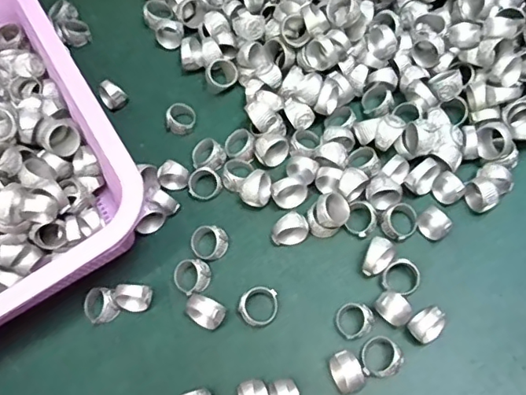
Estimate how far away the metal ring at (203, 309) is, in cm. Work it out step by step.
Endpoints: (186, 302), (223, 320)
True span ≈ 2.9 cm
Span in the image = √((223 − 186)² + (320 − 302)²) = 41 px
Focal length ≈ 520 px
Distance = focal length × true span / span in the image = 520 × 2.9 / 41 = 36.8 cm
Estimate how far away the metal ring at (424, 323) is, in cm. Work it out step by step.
Endpoints: (414, 338), (441, 310)
True span ≈ 2.6 cm
Span in the image = √((441 − 414)² + (338 − 310)²) = 39 px
Distance = focal length × true span / span in the image = 520 × 2.6 / 39 = 34.7 cm
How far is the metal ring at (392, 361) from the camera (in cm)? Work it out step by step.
Endpoints: (360, 356), (403, 356)
True span ≈ 2.8 cm
Span in the image = 403 − 360 = 43 px
Distance = focal length × true span / span in the image = 520 × 2.8 / 43 = 33.9 cm
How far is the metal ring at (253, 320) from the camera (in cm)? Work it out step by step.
Endpoints: (257, 286), (257, 327)
True span ≈ 2.9 cm
Span in the image = 327 − 286 = 41 px
Distance = focal length × true span / span in the image = 520 × 2.9 / 41 = 36.8 cm
